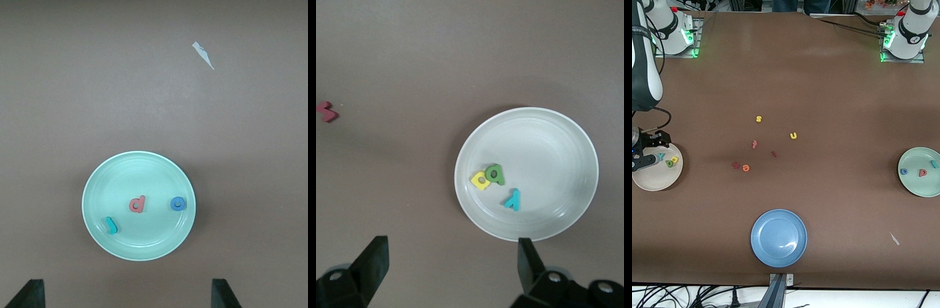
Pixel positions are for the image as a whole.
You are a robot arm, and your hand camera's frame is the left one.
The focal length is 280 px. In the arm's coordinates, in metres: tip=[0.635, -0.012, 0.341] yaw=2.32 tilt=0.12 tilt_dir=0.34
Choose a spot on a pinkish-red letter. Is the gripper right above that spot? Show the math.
Pinkish-red letter: pixel (139, 204)
Going straight down, the gripper lands at: (150, 175)
Offset right in the image ≈ -0.021 m
Offset up in the image ≈ -0.053 m
Image right, in the arm's axes = (cos(yaw), sin(yaw)) = (cos(2.32), sin(2.32)) = (-0.681, 0.732)
Image up, in the arm's axes = (-sin(yaw), cos(yaw)) = (-0.732, -0.681)
Move = offset right × image right + offset up × image up = -0.021 × (-0.681, 0.732) + (-0.053) × (-0.732, -0.681) = (0.053, 0.021) m
Target = tip + move = (0.635, -0.012) + (0.053, 0.021) = (0.688, 0.009) m
Distance to move = √(0.053² + 0.021²) = 0.057 m
Lined up (within 0.02 m)? 0.057 ≥ 0.02, so no
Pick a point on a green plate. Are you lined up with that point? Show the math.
Green plate: pixel (130, 175)
Going straight down, the gripper lands at: (150, 175)
Offset right in the image ≈ -0.035 m
Offset up in the image ≈ -0.001 m
Image right, in the arm's axes = (cos(yaw), sin(yaw)) = (cos(2.32), sin(2.32)) = (-0.681, 0.732)
Image up, in the arm's axes = (-sin(yaw), cos(yaw)) = (-0.732, -0.681)
Move = offset right × image right + offset up × image up = -0.035 × (-0.681, 0.732) + (-0.001) × (-0.732, -0.681) = (0.025, -0.025) m
Target = tip + move = (0.635, -0.012) + (0.025, -0.025) = (0.660, -0.037) m
Distance to move = √(0.025² + (-0.025)²) = 0.035 m
Lined up (within 0.02 m)? 0.035 ≥ 0.02, so no
